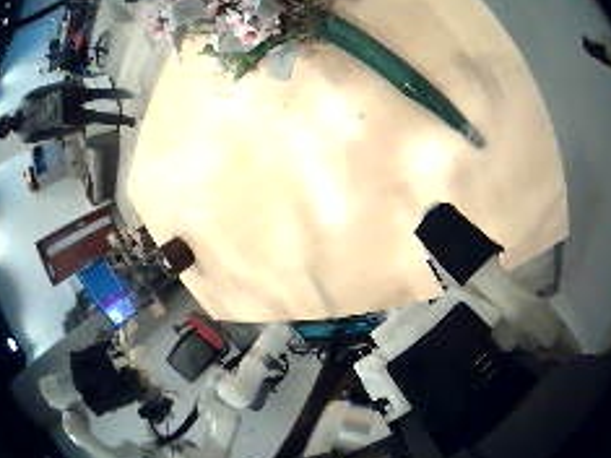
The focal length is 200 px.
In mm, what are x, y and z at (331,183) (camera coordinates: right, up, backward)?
(42, 72, -306)

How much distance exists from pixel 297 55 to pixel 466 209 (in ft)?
1.111

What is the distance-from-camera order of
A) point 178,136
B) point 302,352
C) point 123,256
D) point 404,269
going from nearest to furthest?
point 404,269, point 178,136, point 302,352, point 123,256

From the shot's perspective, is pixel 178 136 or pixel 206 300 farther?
pixel 206 300

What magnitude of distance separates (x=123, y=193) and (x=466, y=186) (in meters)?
4.031

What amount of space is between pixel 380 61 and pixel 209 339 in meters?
2.648

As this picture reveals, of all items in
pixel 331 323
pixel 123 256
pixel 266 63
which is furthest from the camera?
pixel 123 256

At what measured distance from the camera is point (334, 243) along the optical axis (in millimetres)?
362

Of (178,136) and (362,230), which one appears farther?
(178,136)

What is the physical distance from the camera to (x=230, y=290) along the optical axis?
626 mm

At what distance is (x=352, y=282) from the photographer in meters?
0.391

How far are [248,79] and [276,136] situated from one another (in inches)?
4.54

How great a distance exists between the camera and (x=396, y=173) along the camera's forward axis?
0.258 meters

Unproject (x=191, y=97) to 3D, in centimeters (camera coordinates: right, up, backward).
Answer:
(-24.8, 27.6, -32.1)

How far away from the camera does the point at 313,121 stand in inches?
10.43

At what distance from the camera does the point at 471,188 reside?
22.2 centimetres

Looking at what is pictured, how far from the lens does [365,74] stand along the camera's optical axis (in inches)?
8.03

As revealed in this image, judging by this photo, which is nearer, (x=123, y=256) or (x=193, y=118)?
(x=193, y=118)

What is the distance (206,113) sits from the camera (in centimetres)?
32.8

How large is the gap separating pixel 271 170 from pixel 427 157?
25.3 centimetres

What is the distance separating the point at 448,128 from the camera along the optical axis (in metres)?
0.199

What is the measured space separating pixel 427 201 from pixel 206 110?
1.435 feet

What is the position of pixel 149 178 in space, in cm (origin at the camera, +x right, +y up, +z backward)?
(-53.7, 15.7, -54.0)
